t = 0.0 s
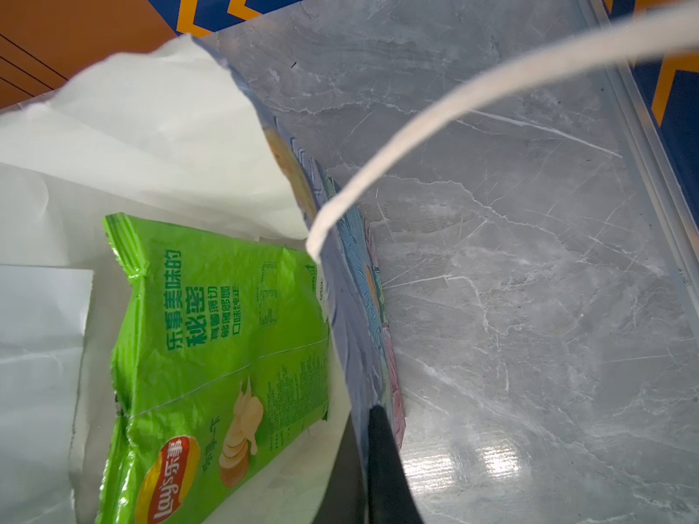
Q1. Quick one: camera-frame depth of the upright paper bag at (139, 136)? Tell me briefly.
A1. 12.6 cm.

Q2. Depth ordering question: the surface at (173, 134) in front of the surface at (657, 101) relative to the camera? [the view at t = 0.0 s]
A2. Yes

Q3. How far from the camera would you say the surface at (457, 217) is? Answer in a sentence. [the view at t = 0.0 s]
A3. It's 33.8 cm away.

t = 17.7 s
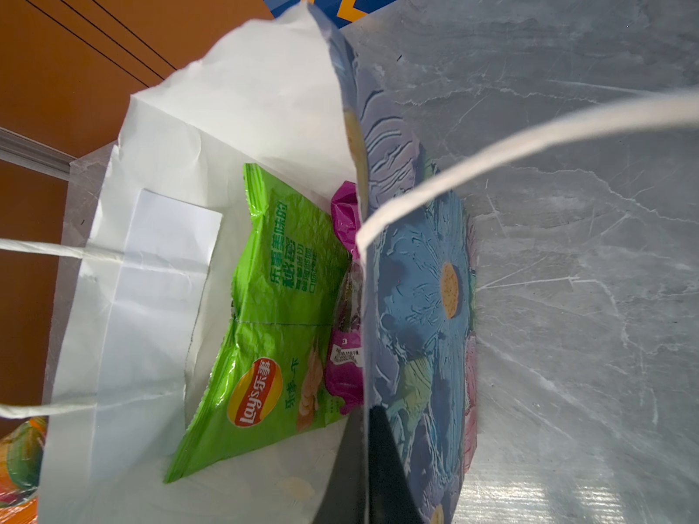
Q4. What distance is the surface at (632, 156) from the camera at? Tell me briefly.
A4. 27.2 cm from the camera.

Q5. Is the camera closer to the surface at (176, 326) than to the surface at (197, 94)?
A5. No

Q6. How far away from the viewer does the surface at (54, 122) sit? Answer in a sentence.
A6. I'd estimate 60.6 cm.

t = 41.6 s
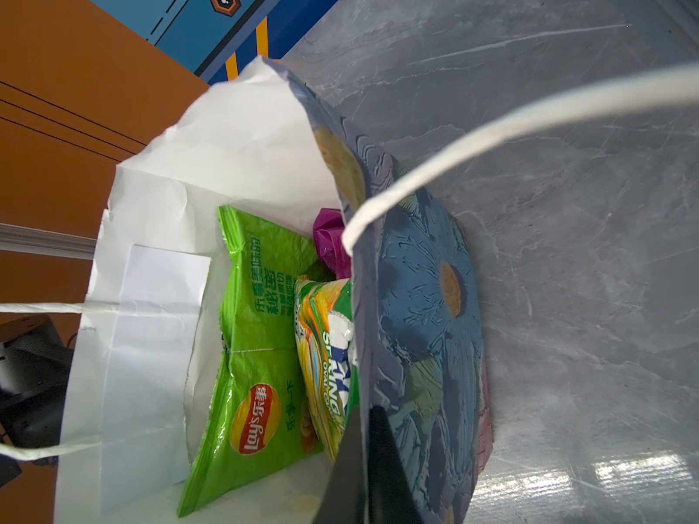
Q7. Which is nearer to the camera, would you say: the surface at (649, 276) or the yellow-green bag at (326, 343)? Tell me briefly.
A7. The yellow-green bag at (326, 343).

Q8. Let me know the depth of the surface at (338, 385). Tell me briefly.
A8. 16.3 cm, roughly.

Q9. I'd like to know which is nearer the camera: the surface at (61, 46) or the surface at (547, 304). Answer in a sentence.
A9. It looks like the surface at (547, 304) is nearer.

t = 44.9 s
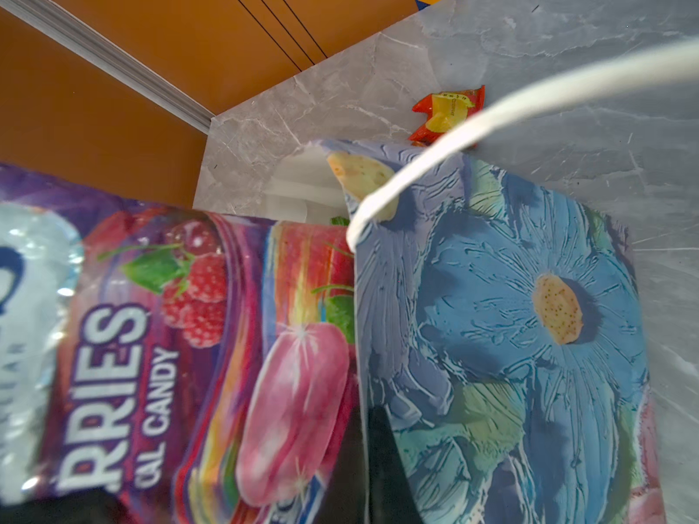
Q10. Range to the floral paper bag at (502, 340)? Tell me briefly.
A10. About 13.3 cm.

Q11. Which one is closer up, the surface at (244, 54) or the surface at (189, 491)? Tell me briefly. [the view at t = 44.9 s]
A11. Going with the surface at (189, 491).

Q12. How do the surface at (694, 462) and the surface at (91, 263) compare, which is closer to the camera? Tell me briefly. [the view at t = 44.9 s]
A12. Going with the surface at (91, 263).

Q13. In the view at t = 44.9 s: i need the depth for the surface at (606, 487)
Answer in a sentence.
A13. It's roughly 14.7 cm from the lens.

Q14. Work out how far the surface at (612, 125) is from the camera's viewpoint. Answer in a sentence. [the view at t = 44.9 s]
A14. The camera is 28.7 cm from the surface at (612, 125).

